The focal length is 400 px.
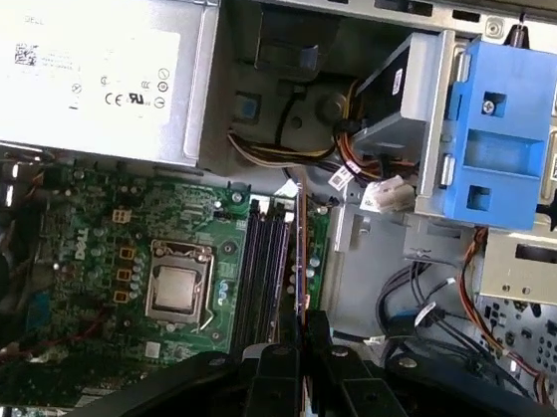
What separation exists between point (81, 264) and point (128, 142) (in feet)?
0.62

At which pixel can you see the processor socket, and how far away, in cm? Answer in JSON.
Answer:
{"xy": [179, 280], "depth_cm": 32.5}

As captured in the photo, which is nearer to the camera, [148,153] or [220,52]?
[148,153]

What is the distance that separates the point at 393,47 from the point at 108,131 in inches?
6.38

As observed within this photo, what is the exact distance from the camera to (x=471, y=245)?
294 millimetres

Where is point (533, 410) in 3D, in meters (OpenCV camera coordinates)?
(0.054, 0.043, 0.085)

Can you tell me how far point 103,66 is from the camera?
0.18 meters

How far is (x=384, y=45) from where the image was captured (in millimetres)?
223

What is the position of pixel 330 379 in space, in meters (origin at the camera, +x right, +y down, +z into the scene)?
(0.014, 0.045, 0.103)

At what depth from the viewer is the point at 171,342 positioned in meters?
0.33

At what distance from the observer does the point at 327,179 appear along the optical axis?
0.34 metres

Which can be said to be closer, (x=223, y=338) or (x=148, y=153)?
(x=148, y=153)

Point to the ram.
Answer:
(300, 249)

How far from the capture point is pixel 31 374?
29.2 centimetres

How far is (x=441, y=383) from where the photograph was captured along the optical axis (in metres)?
0.10

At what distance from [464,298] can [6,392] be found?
0.34 metres

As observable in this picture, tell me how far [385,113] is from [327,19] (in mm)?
60

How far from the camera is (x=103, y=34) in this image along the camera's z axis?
0.590ft

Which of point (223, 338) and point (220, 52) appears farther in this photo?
point (223, 338)
